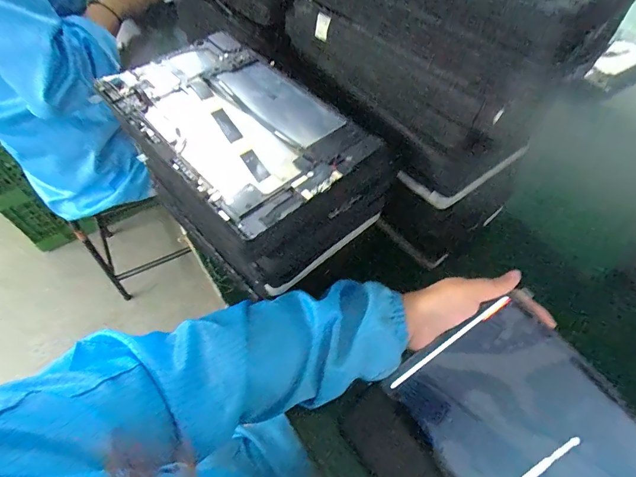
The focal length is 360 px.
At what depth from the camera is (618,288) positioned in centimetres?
42.1

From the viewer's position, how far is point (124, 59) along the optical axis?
625 millimetres

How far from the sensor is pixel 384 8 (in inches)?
11.71

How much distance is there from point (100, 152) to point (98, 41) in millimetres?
237

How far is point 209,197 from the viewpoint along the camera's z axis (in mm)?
269

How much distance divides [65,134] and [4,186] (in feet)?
2.586

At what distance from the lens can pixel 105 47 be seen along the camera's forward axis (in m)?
0.584

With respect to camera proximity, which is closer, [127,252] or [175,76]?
[175,76]

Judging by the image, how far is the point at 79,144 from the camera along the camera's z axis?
2.312ft

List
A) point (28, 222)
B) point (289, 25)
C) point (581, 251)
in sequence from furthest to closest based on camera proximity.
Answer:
point (28, 222) → point (581, 251) → point (289, 25)

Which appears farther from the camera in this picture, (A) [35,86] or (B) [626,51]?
(B) [626,51]

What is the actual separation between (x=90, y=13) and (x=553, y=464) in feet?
2.600

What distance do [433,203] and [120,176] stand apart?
71.2 centimetres

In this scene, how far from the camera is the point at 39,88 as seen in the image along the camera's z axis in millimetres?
582

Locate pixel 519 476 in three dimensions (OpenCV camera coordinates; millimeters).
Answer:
(160, 189, 287)

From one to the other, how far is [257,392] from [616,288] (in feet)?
1.380

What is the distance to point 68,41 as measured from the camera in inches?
21.08

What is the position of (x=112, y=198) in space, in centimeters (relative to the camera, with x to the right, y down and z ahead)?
(-46.8, -9.1, 82.2)

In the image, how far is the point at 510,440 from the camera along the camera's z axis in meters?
0.298

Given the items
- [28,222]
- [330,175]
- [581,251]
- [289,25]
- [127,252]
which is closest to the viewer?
[330,175]

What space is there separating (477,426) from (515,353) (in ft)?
0.234

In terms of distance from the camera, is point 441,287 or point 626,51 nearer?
point 441,287

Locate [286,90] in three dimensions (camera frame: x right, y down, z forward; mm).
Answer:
(-30, -142, 347)
